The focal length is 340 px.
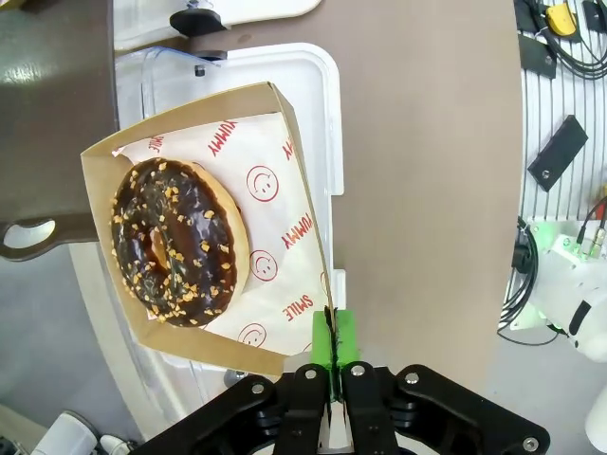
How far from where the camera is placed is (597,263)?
1.504ft

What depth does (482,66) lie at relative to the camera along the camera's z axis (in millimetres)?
356

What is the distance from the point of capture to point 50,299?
5.534 feet

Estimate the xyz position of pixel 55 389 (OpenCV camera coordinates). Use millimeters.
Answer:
(-1951, 1250, 2010)

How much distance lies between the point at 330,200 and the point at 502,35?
319 millimetres

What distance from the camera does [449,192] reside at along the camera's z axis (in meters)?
0.41

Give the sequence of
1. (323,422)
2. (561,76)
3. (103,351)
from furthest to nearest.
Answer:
(103,351) > (561,76) > (323,422)

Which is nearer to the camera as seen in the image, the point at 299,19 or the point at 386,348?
the point at 299,19

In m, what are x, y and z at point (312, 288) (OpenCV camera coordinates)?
(0.005, 0.028, 0.167)

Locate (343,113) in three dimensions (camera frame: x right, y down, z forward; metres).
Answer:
(0.051, -0.142, 0.395)

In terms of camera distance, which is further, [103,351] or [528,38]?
[103,351]

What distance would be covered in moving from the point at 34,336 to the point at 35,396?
89.8 centimetres

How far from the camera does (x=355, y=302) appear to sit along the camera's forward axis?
0.47 m

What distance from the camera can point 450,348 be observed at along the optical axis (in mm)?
488

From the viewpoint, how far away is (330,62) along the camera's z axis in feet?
1.16

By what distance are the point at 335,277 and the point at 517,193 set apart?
0.906 ft

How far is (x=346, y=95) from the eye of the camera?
1.270 ft

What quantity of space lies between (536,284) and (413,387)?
0.61 meters

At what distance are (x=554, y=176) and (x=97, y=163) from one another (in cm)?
67.1

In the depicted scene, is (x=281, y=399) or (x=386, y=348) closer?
(x=281, y=399)

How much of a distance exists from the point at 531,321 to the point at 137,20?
886 millimetres

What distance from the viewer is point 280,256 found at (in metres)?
0.16

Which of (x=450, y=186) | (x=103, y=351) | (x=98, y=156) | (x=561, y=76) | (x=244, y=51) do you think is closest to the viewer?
(x=98, y=156)
